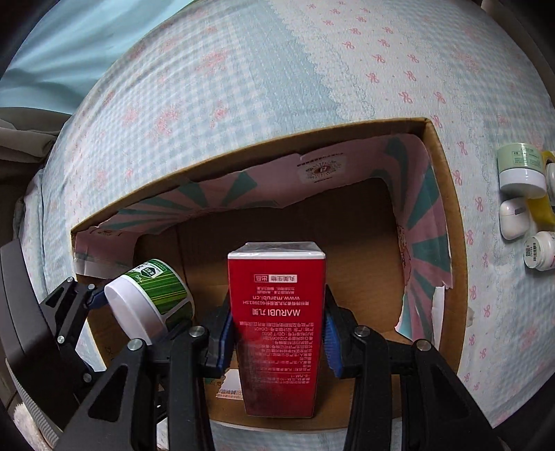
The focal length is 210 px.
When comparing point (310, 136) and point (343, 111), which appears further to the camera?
point (343, 111)

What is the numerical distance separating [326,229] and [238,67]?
0.739ft

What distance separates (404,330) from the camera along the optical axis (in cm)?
14.1

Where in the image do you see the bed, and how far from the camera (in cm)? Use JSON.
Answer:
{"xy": [277, 69], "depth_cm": 18.8}

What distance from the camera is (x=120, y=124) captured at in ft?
0.849

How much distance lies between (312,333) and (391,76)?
25.3 cm

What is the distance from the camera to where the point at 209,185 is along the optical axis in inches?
4.77

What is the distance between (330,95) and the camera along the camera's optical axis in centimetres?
17.6

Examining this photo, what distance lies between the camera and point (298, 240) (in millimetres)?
187

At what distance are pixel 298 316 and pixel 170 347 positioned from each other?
5.8 centimetres

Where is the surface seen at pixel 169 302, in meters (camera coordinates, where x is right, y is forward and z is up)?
(-0.084, 0.144, -0.051)

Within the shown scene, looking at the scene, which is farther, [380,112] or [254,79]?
[254,79]

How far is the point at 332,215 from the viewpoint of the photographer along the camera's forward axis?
0.177 meters

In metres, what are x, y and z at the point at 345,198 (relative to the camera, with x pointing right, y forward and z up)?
(0.057, 0.173, 0.032)

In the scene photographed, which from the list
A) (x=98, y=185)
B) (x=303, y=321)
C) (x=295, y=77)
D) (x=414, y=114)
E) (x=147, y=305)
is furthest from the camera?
(x=98, y=185)

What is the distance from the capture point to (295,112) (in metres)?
0.185

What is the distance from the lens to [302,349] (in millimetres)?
90

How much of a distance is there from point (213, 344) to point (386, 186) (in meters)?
0.172
